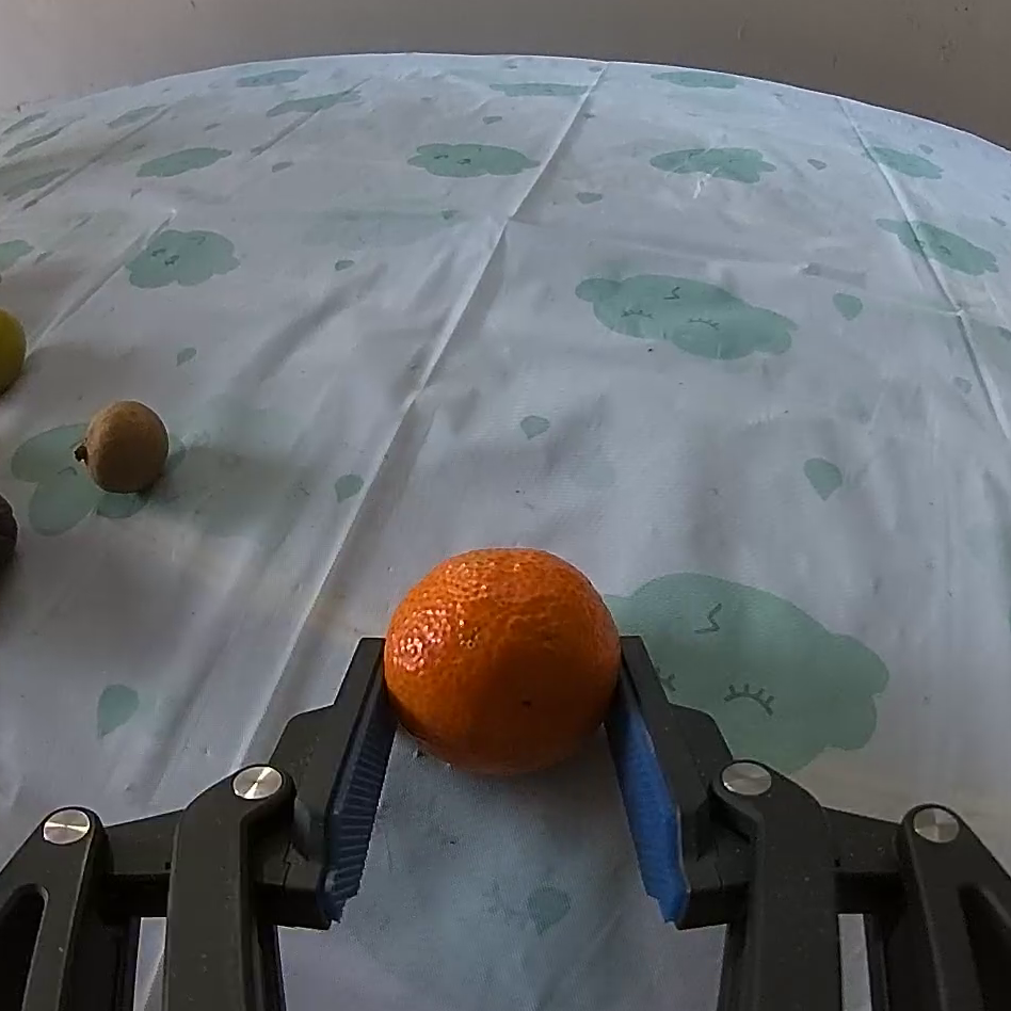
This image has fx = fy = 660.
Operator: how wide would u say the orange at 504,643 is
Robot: Roughly 1.5 inches
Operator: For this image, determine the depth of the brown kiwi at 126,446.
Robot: Roughly 5.8 inches
